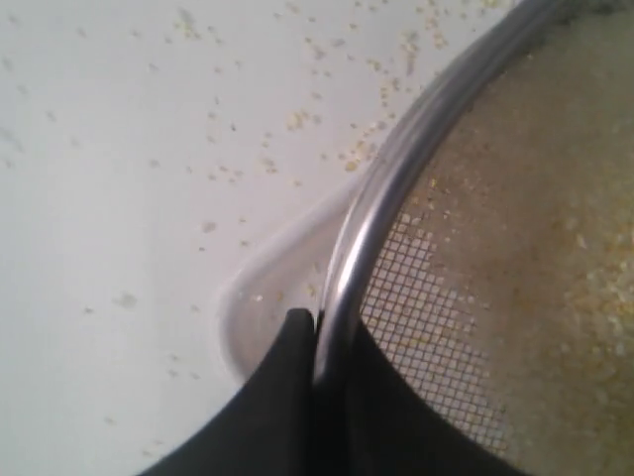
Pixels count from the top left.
Range to point (238, 58)?

16.9 centimeters

What's the 3D distance point (84, 49) to point (332, 112)?

8.4 centimeters

Tell me how far into the scene point (282, 300) sits, measured from the camera.

17.8 centimeters

How far off is point (238, 58) from point (120, 34)?

3.9 centimeters

